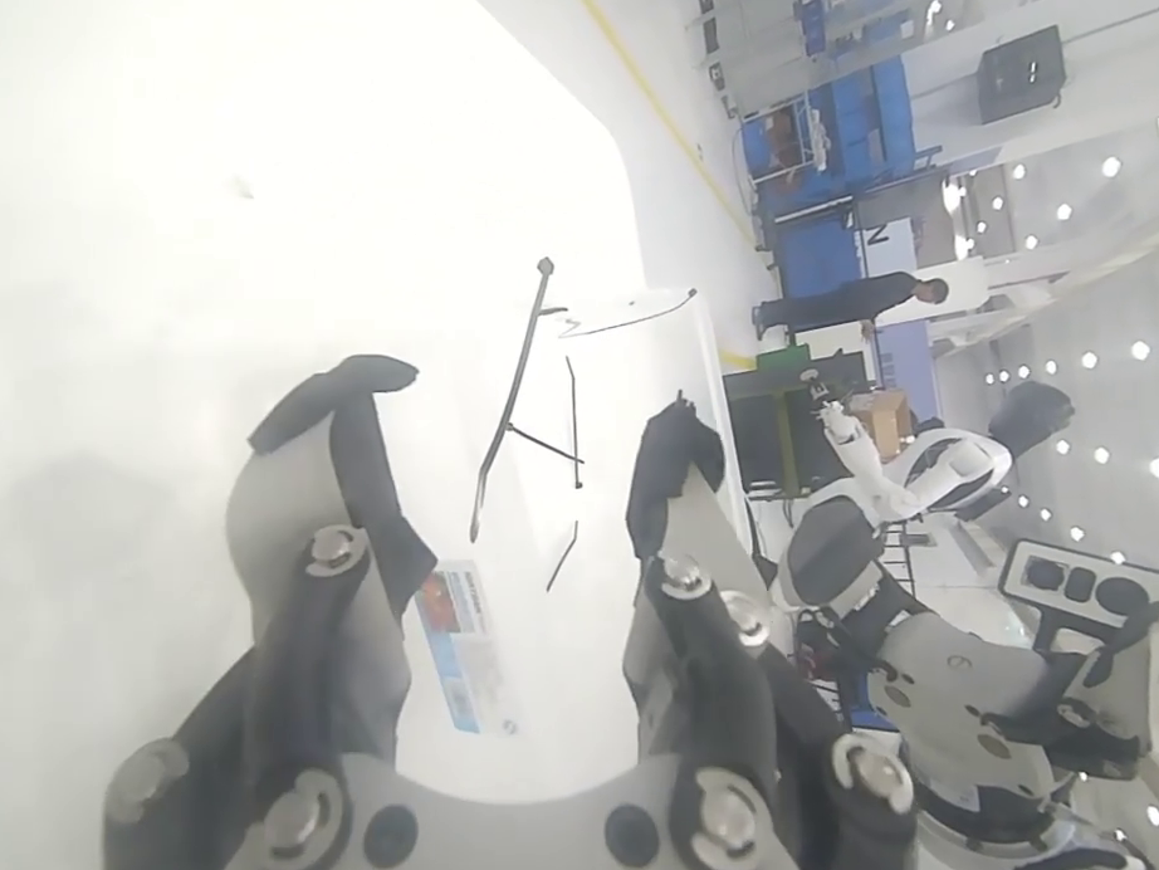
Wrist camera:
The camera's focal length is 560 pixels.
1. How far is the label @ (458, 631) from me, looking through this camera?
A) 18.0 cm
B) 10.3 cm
A) 18.0 cm
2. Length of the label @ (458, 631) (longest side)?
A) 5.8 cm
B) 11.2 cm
A) 5.8 cm
